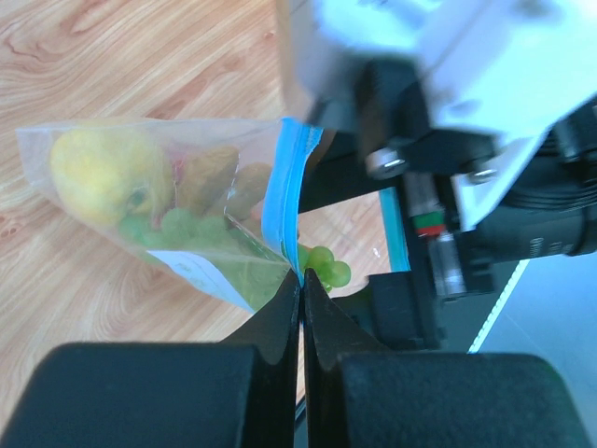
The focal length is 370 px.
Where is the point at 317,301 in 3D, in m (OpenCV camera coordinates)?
(0.004, 0.022, 0.106)

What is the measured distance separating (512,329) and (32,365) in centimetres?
47.8

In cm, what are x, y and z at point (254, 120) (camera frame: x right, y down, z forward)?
(-4.6, -9.6, 33.2)

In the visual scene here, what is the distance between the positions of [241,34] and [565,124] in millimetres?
303

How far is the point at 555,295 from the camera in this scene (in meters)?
0.46

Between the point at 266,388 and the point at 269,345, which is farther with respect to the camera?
the point at 269,345

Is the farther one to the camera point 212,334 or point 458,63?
point 212,334

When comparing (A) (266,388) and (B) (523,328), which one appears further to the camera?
(B) (523,328)

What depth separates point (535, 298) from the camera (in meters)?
0.45

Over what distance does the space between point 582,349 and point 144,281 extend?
0.54 meters

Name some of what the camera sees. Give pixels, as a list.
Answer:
- light-blue zip strip (280, 191)
- zip-top bag (201, 201)

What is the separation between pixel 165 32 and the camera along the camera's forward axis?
1.031 ft

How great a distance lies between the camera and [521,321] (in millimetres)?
438

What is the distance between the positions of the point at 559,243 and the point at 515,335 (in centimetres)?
36.9

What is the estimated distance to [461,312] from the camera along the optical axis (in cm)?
40.3

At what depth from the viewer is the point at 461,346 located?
1.314 ft

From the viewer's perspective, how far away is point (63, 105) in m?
0.28

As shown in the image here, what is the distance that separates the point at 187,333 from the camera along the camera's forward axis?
302mm
